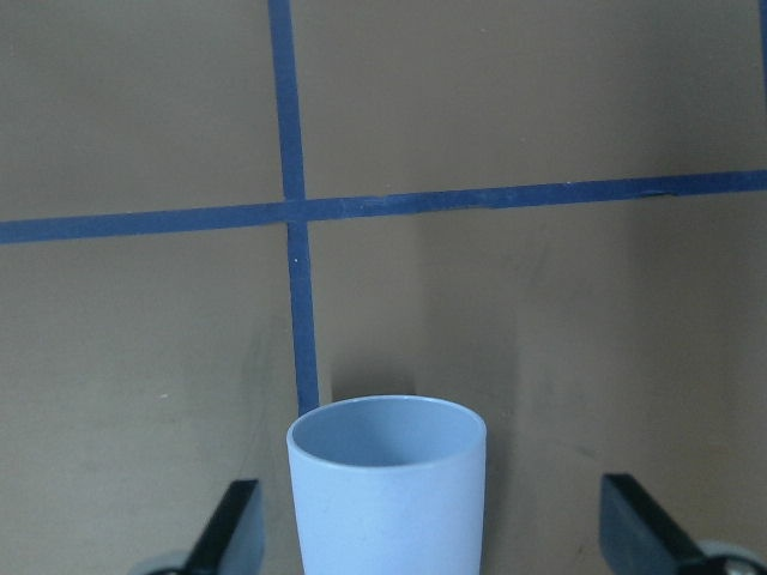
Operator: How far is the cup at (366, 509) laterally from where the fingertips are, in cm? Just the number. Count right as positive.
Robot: -1.9
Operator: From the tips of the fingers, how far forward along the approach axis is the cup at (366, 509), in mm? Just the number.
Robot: 18
